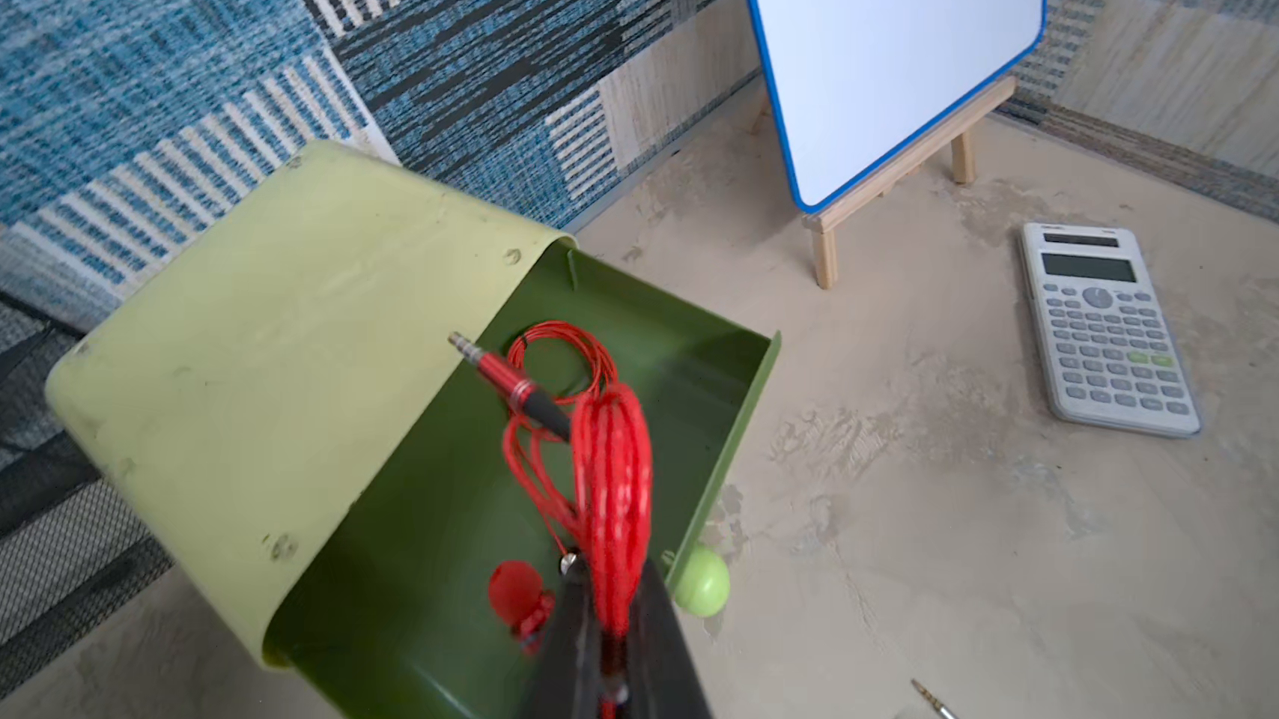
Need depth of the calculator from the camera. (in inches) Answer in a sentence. Seen from the camera, the calculator lies at a depth of 14.1 inches.
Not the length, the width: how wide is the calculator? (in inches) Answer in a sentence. The true width of the calculator is 3.6 inches.
